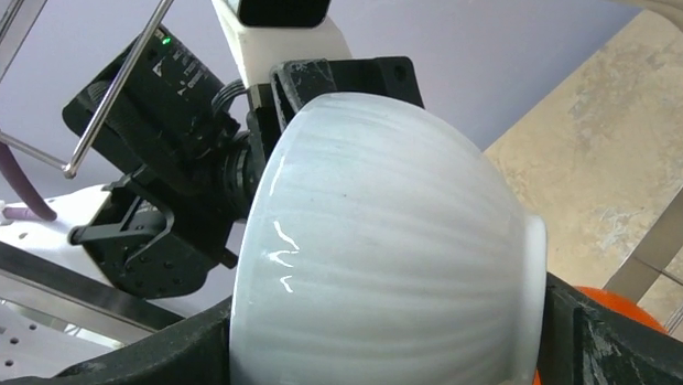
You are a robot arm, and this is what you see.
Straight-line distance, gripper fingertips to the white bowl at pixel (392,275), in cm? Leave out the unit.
5.4
